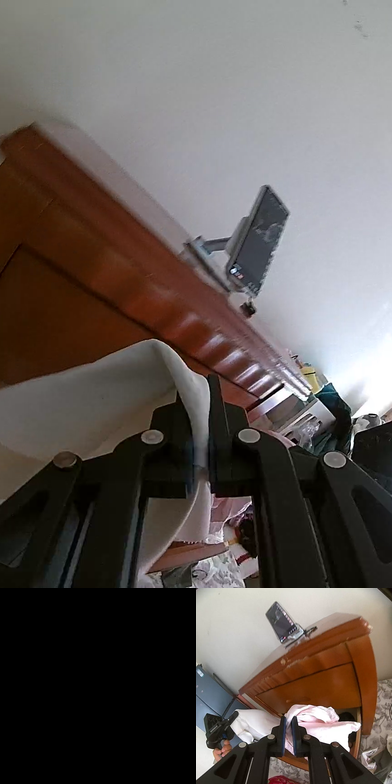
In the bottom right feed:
distance from camera to the stand at column 296, row 633 ... 22.2 cm
viewer distance to the black garment at column 346, row 716 ... 28.7 cm
which farther the pale pink undergarment at column 317, row 722 or the drawer at column 358, row 740 ... the drawer
the wooden dresser at column 316, row 672 z distance from camera ... 18.8 cm
distance from camera to the point at column 212, row 702 ... 104.7 cm
the point at column 261, row 621 distance to camera ... 46.3 cm
the point at column 283, row 771 vs the point at column 348, row 731 closest ... the point at column 348, row 731
farther from viewpoint the point at column 281, row 755 vs the point at column 347, row 729 ... the point at column 347, row 729
